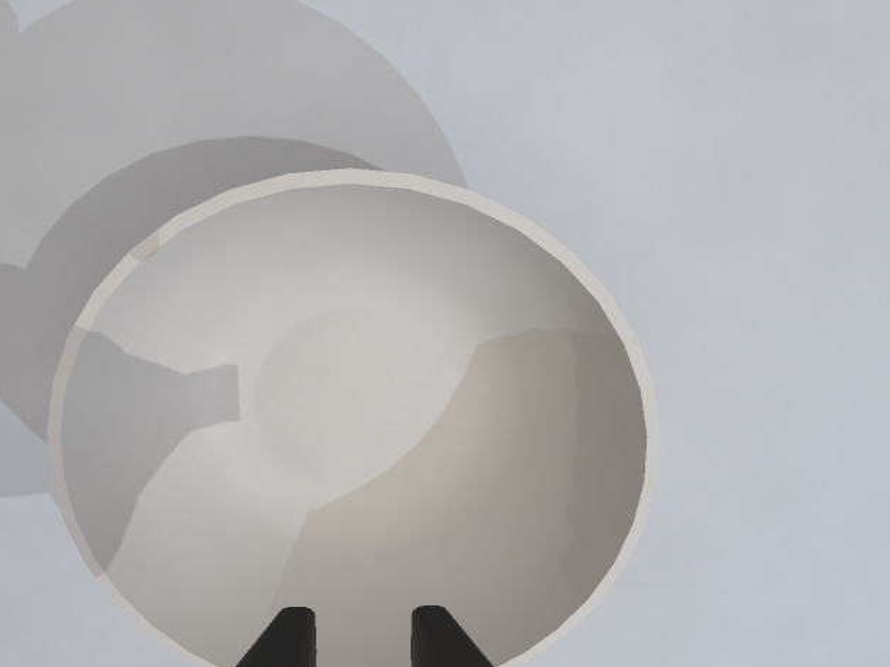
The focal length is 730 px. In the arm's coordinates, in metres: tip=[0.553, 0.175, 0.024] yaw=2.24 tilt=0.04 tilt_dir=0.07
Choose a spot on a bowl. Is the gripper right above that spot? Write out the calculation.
Bowl: pixel (354, 427)
Spot straight below the gripper: (371, 382)
Gap right in the image ≈ -0.005 m
Gap up in the image ≈ -0.014 m
Image right, in the arm's axes = (cos(yaw), sin(yaw)) = (cos(2.24), sin(2.24)) = (-0.620, 0.784)
Image up, in the arm's axes = (-sin(yaw), cos(yaw)) = (-0.784, -0.620)
Move = gap right × image right + gap up × image up = -0.005 × (-0.620, 0.784) + (-0.014) × (-0.784, -0.620) = (0.014, 0.005) m
Target = tip + move = (0.553, 0.175) + (0.014, 0.005) = (0.567, 0.180) m
Distance to move = √(0.014² + 0.005²) = 0.015 m
Lined up (within 0.02 m)? 0.015 < 0.02, so yes
